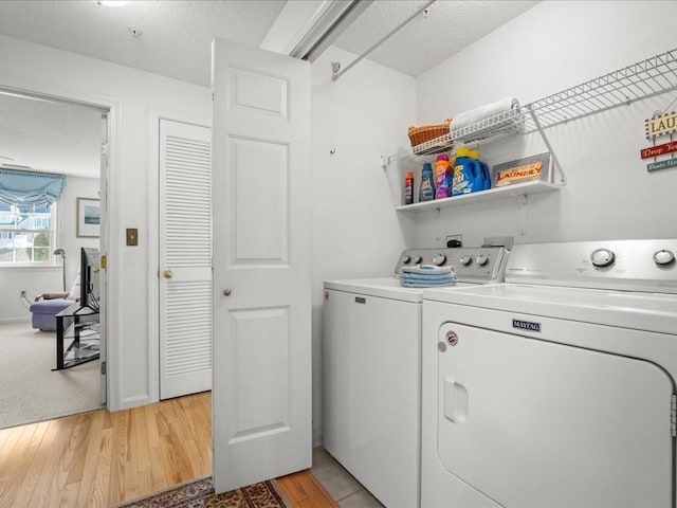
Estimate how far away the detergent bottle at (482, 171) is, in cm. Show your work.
Endpoints: (475, 148), (487, 189)
Actual size ≈ 23.1 cm
Size in pixels = √((487 − 475)² + (189 − 148)²) = 43 px
Focal length ≈ 350 px
Depth = focal length × actual size / size in pixels = 350 × 23.1 / 43 = 188.0 cm
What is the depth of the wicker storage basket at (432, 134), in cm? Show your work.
Endpoints: (407, 136), (451, 122)
Actual size ≈ 25.5 cm
Size in pixels = √((451 − 407)² + (136 − 122)²) = 46 px
Depth = focal length × actual size / size in pixels = 350 × 25.5 / 46 = 194.0 cm
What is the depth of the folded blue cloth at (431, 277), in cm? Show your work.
Endpoints: (399, 276), (455, 276)
Actual size ≈ 22.8 cm
Size in pixels = 455 − 399 = 56 px
Depth = focal length × actual size / size in pixels = 350 × 22.8 / 56 = 142.5 cm
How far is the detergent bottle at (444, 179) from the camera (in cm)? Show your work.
Endpoints: (442, 153), (444, 198)
Actual size ≈ 25.4 cm
Size in pixels = √((444 − 442)² + (198 − 153)²) = 45 px
Depth = focal length × actual size / size in pixels = 350 × 25.4 / 45 = 197.6 cm
